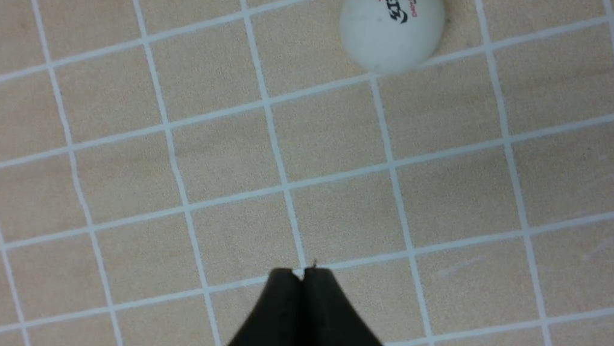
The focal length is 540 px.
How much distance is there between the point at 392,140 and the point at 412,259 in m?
0.053

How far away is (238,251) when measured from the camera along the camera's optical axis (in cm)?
24.7

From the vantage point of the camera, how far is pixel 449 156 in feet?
0.765

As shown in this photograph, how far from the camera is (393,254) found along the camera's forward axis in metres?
0.239

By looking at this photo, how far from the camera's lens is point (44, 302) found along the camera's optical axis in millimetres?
260

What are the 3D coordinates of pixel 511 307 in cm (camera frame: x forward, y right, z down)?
(23.6, 8.7, 5.7)

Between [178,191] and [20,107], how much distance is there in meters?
0.085

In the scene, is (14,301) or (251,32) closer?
(251,32)

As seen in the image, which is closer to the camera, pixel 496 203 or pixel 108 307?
pixel 496 203

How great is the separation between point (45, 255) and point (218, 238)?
8.6 cm

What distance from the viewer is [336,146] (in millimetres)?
238

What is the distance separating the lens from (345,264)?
242 millimetres

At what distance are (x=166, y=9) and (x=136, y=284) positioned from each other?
127 millimetres

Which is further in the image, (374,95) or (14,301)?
(14,301)

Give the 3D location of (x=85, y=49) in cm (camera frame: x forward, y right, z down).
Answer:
(24.6, -10.1, -5.6)

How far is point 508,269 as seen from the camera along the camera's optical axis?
23.5 cm

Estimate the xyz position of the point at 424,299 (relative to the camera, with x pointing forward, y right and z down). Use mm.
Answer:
(240, 51, 55)

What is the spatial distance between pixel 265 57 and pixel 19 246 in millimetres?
149

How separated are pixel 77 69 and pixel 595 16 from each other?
0.222 m

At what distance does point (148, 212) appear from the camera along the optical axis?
0.820 ft

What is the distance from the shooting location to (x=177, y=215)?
0.815 ft
